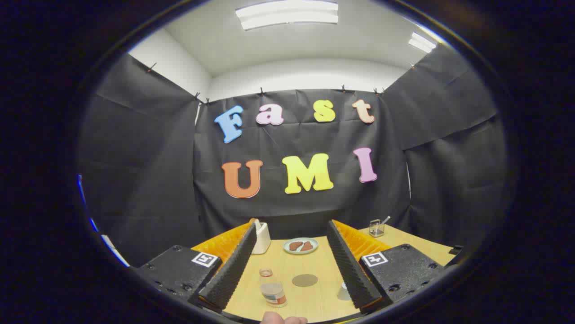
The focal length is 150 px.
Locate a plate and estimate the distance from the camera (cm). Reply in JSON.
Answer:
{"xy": [301, 245], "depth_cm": 66.4}

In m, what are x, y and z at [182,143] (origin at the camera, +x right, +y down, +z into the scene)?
(-0.901, -0.228, 0.951)

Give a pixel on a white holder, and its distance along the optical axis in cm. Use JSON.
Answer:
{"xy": [262, 238], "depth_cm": 65.9}

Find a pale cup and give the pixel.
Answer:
(344, 291)

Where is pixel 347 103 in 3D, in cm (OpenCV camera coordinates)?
(56.1, -73.1, 126.8)

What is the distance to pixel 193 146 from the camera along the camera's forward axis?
42.04 inches

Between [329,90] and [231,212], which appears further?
[329,90]

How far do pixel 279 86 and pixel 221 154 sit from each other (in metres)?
1.16

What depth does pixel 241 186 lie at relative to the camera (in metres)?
1.03

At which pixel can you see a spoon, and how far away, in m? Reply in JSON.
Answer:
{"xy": [386, 219], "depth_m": 0.657}

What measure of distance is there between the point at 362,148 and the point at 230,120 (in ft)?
3.91

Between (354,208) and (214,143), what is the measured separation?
1.27 m

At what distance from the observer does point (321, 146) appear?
1137 millimetres

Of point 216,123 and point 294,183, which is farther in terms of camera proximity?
point 216,123

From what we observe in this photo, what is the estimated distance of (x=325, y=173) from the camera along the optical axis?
41.69 inches

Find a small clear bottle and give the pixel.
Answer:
[271,288]

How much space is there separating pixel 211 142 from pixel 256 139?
0.41 metres

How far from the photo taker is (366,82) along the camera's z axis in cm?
147.8

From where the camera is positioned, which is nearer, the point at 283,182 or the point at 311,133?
the point at 283,182

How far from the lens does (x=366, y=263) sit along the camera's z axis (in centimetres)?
6.5

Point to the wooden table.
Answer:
[314, 305]

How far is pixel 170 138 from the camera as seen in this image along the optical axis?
84.6 cm

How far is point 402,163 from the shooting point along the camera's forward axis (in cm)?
104.5
